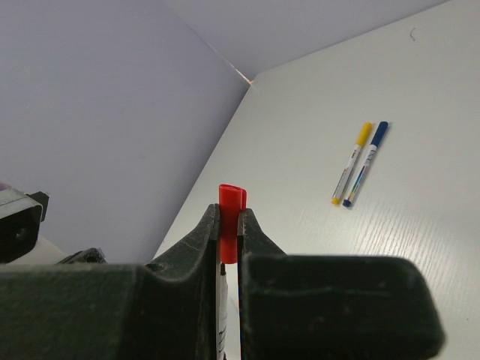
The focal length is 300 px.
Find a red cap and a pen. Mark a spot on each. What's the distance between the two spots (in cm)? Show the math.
Red cap: pixel (232, 202), depth ≈ 13.8 cm
Pen: pixel (364, 134), depth ≈ 45.0 cm
Offset in the image plane ≈ 20.3 cm
Depth offset = 45.0 − 13.8 = 31.2 cm
Total distance = √(offset in the image plane² + depth offset²) = √(20.3² + 31.2²) = 37.2 cm
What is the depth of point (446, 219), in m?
0.311
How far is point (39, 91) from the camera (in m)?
0.639
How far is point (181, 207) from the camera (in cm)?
84.2
